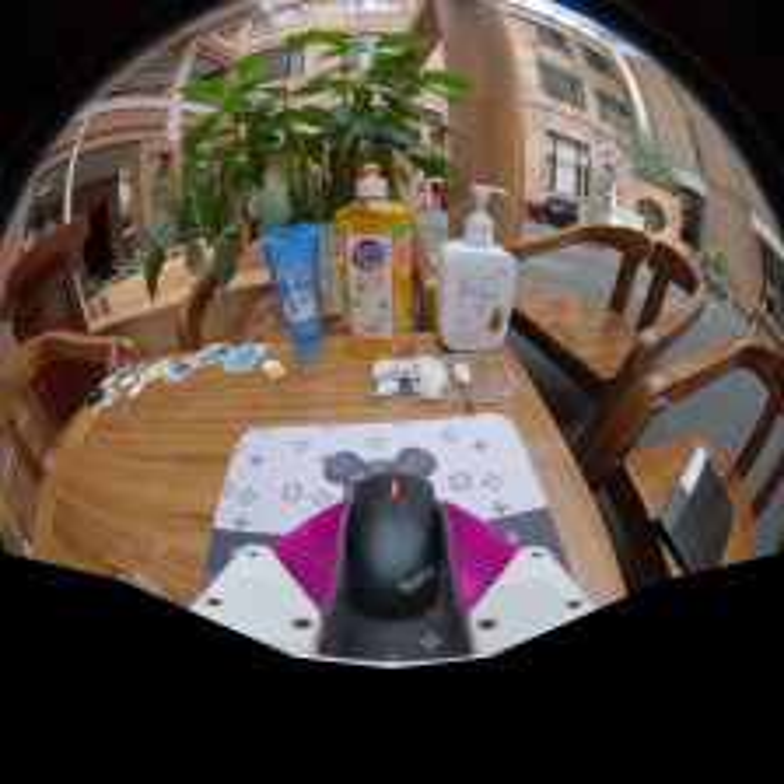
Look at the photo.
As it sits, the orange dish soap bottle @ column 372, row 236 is 193mm tall.
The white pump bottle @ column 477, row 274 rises 150mm from the table.
